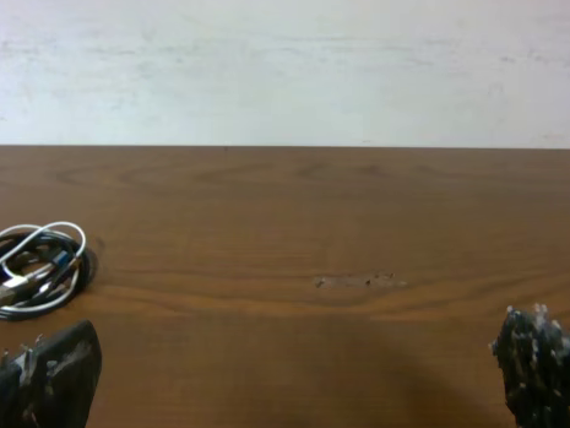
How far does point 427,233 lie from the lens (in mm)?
428

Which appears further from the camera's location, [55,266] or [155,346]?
[55,266]

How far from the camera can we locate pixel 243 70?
0.548m

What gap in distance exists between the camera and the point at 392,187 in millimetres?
518

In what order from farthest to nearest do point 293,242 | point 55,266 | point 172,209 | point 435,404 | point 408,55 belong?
1. point 408,55
2. point 172,209
3. point 293,242
4. point 55,266
5. point 435,404

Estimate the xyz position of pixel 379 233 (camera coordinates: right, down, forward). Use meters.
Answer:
(0.102, 0.021, 0.430)

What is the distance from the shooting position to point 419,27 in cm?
51.1

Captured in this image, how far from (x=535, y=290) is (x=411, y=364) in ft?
0.501

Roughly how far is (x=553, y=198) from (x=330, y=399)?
0.397 m

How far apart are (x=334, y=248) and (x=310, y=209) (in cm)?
7.9

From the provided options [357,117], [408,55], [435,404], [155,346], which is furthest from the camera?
[357,117]

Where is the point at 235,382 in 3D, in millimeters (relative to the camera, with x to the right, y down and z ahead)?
(-34, 118, 279)

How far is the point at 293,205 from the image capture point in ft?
1.583

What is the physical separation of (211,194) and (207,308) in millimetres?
199

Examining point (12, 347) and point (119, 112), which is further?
point (119, 112)

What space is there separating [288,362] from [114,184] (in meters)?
0.366

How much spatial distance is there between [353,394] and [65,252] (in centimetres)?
28.0

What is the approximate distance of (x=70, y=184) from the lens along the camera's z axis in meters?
0.536

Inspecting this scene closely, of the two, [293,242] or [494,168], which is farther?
[494,168]

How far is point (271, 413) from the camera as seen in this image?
0.852ft

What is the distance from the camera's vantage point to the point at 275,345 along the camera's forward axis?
0.306 meters

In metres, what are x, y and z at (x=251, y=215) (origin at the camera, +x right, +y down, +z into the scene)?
(-0.038, 0.001, 0.465)

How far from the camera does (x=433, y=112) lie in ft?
1.853
